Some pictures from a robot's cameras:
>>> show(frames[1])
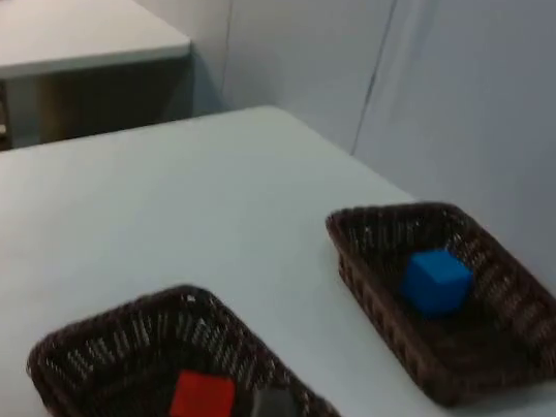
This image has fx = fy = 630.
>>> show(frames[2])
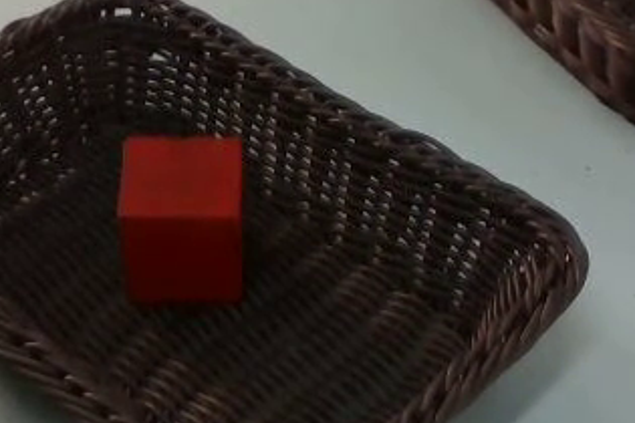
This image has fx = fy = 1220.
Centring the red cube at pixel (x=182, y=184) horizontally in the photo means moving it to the right.
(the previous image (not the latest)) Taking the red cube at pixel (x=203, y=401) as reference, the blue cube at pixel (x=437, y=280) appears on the right side in the photo.
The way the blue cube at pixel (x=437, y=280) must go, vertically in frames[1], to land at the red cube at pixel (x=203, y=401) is down.
